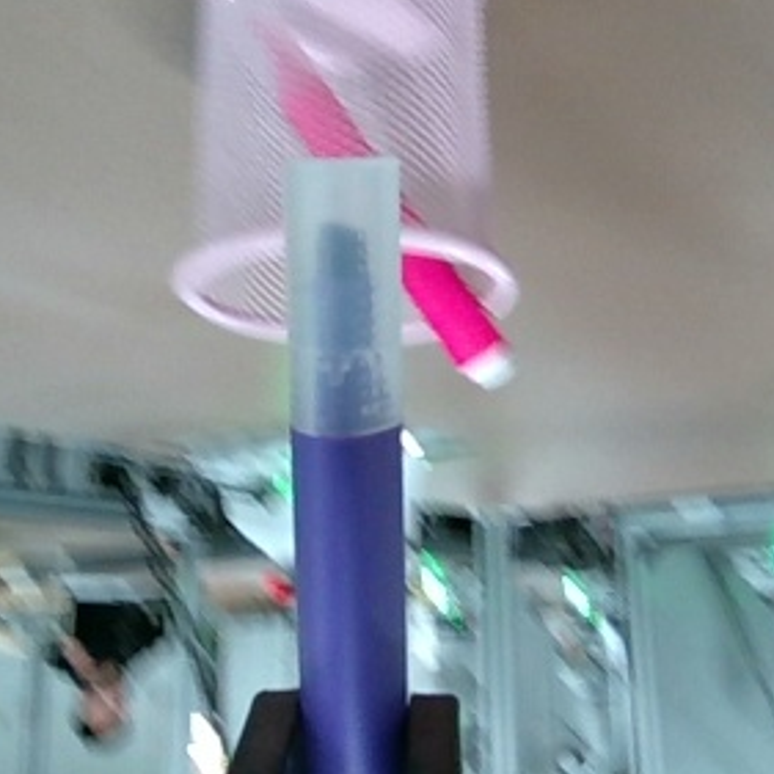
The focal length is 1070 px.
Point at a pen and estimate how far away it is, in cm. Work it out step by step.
Pixel: (348, 588)
Opposite edges: (297, 576), (404, 574)
Apparent size = sqrt((404 - 297)^2 + (576 - 574)^2) = 107 px
Real size: about 1.4 cm
Distance from the camera = focal length * real size / apparent size = 1070 * 1.4 / 107 = 14.0 cm
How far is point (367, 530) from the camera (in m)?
0.135
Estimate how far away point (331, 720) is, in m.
0.138
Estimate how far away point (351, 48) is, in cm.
26.3
